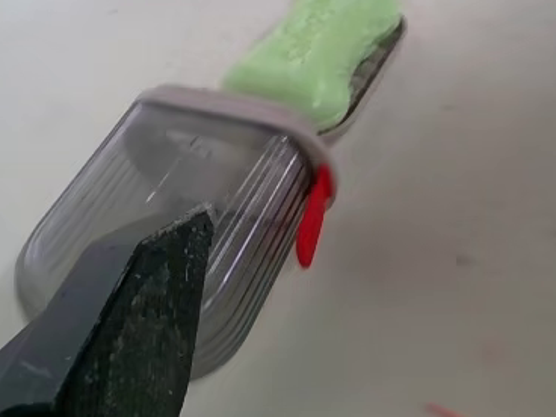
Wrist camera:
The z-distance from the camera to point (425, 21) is 27.6 cm.
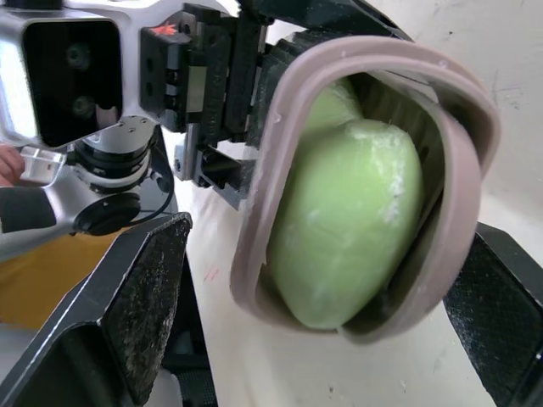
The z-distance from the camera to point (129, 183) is 31.4 cm.
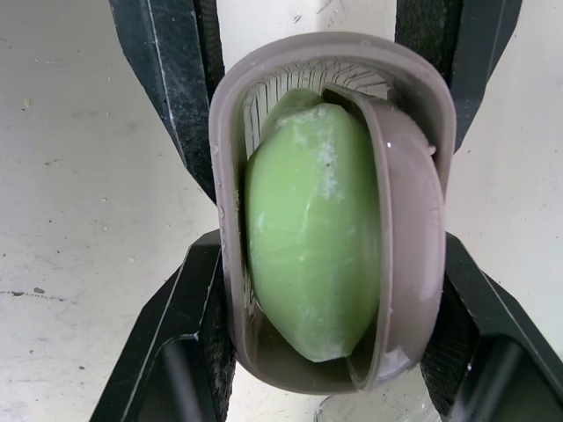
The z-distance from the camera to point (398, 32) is 8.0 cm.
